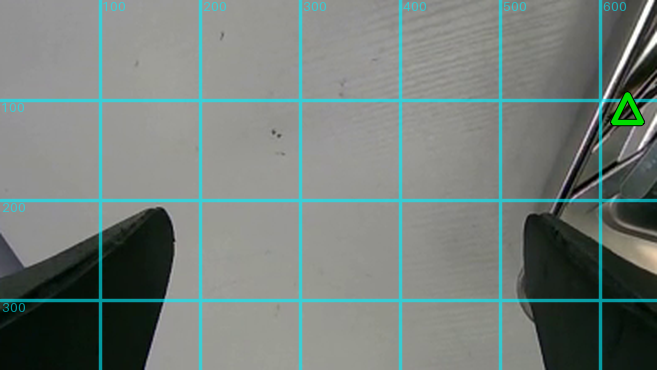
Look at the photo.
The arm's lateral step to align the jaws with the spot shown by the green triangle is 11 cm right.
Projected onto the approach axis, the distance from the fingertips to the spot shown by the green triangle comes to 10 cm.
